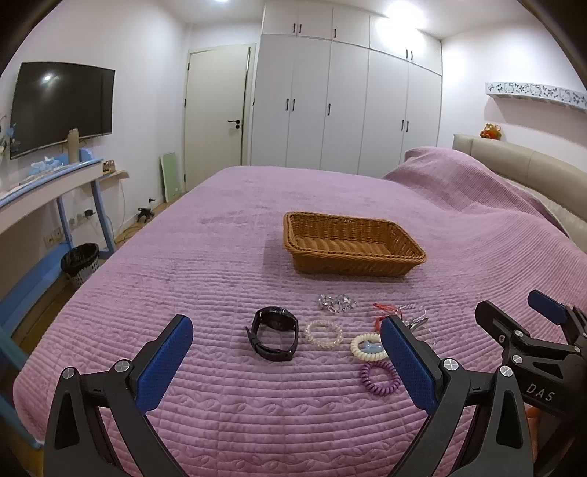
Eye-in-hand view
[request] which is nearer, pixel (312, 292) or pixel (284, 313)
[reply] pixel (284, 313)
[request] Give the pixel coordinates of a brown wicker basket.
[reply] (352, 244)
